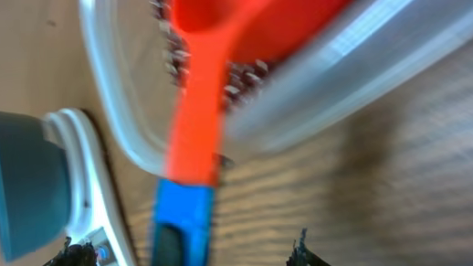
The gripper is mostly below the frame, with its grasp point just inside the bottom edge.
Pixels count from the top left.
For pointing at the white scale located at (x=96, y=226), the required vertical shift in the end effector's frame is down.
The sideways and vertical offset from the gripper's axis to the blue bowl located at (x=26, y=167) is 16 centimeters left and 5 centimeters down.
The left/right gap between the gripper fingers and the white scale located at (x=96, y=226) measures 11 centimeters left.
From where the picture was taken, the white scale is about 32 centimeters away.
